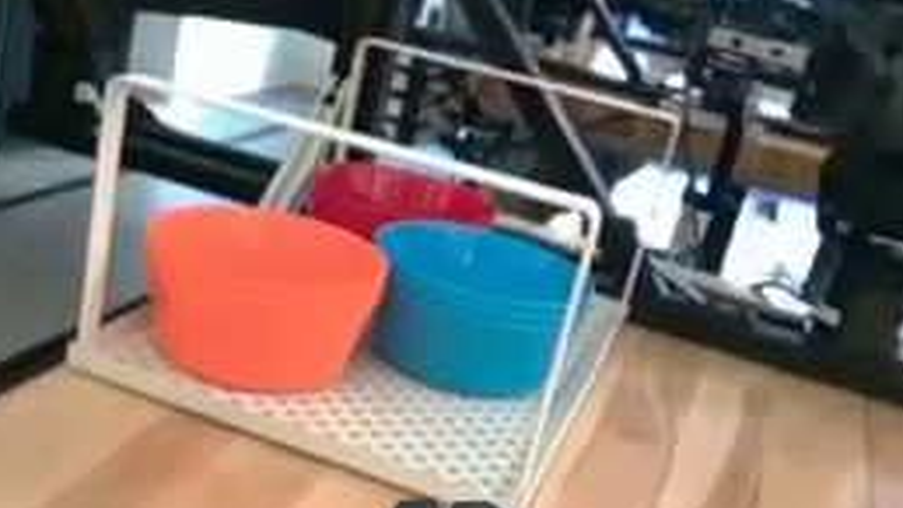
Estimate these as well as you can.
the rack seen at (x=453, y=446) z-depth (millimeters): 532
the orange mini bowl seen at (x=267, y=292) grip opening (millimeters): 109
